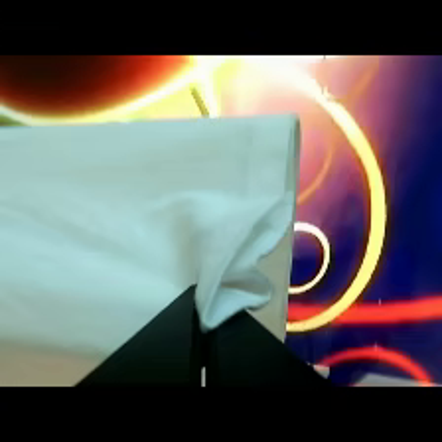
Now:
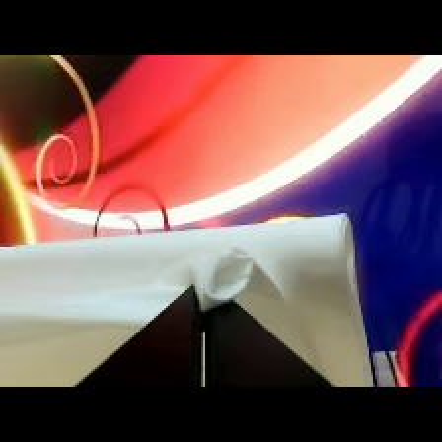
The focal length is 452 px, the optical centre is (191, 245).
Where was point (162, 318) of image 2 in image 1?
on the gripper
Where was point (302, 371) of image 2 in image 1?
on the gripper
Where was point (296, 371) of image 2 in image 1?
on the gripper
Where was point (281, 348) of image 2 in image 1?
on the gripper
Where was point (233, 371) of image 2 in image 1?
on the gripper
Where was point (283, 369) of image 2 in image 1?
on the gripper
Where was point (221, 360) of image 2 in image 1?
on the gripper
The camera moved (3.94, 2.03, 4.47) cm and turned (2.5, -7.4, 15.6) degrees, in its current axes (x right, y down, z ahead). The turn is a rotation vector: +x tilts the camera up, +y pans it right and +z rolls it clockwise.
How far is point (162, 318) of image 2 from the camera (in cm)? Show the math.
Same point in image 1: it moves with the camera, so can't triangulate
Estimated depth ≈ 13.2 cm
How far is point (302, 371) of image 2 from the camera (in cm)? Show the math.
Same point in image 1: it moves with the camera, so can't triangulate
Estimated depth ≈ 10.3 cm
